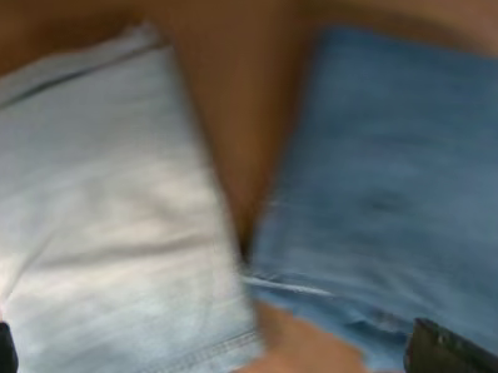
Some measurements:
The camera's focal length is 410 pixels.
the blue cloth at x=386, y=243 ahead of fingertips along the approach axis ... 161 millimetres.
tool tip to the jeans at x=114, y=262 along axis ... 154 millimetres.
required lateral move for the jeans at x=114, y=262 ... Left.
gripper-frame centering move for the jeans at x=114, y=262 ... Left: 66 millimetres and down: 85 millimetres.
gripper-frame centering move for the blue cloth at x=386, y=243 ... Right: 116 millimetres and down: 74 millimetres.
